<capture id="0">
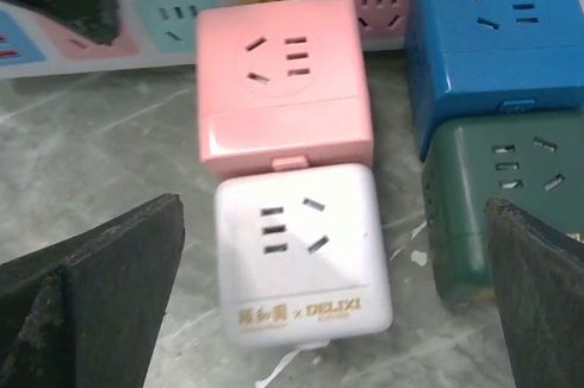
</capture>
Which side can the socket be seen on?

right

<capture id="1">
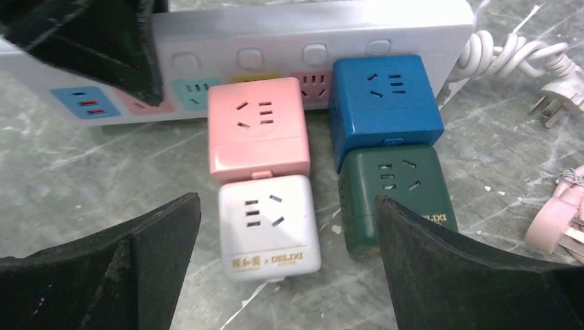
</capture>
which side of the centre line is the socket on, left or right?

right

